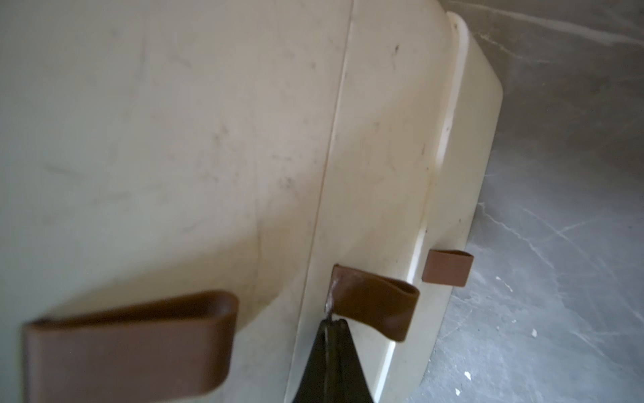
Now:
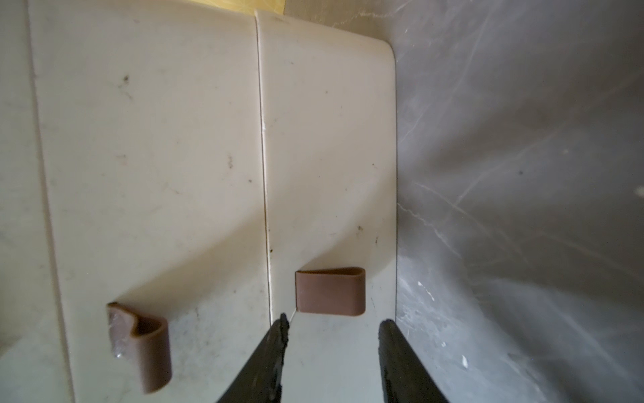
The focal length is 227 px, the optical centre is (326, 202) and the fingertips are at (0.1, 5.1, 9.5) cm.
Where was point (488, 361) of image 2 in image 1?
[558, 333]
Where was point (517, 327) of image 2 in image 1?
[593, 315]
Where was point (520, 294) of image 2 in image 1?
[603, 297]
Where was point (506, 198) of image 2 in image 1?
[611, 239]
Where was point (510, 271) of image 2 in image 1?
[599, 283]
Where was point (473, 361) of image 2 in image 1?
[543, 333]
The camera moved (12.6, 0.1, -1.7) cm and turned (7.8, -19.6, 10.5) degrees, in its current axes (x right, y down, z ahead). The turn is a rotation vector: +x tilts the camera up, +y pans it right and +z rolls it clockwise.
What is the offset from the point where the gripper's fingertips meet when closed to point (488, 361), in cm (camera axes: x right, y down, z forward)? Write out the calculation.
Match in image 1: (558, 333)
Lens distortion: small
Corrected for the turn = (558, 333) rotated by (-7.8, 19.6, -10.5) degrees = (938, 405)
Parallax in x = 938 - 488 = 450 px
Pixels from centre = 938 - 326 = 612 px
Depth = (focal length · move right - pixels from centre · move ahead) / parallax = (227 · 12.6 - 612 · (-1.7)) / 450 = (2860.2 - (-1040.4)) / 450 = 3900.6 / 450 = 8.7 cm
Right of the camera ≈ 6.2 cm
Down from the camera ≈ 5.7 cm
Offset = (right, down, depth) - fingertips = (6.2, 5.7, 8.7) - (0.1, 5.1, 9.5) = (6.1, 0.6, -0.8) cm
Between the fingers? no
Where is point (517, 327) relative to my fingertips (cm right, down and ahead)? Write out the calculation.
Match in image 1: (593, 315)
Lens distortion: small
Corrected for the turn = (593, 315) rotated by (-7.8, 19.6, -10.5) degrees = (1048, 369)
Parallax in x = 1048 - 517 = 531 px
Pixels from centre = 1048 - 326 = 722 px
Depth = (focal length · move right - pixels from centre · move ahead) / parallax = (227 · 12.6 - 722 · (-1.7)) / 531 = (2860.2 - (-1227.4)) / 531 = 4087.6 / 531 = 7.7 cm
Right of the camera ≈ 6.5 cm
Down from the camera ≈ 4.0 cm
Offset = (right, down, depth) - fingertips = (6.5, 4.0, 7.7) - (0.1, 5.1, 9.5) = (6.4, -1.1, -1.8) cm
Between the fingers? no
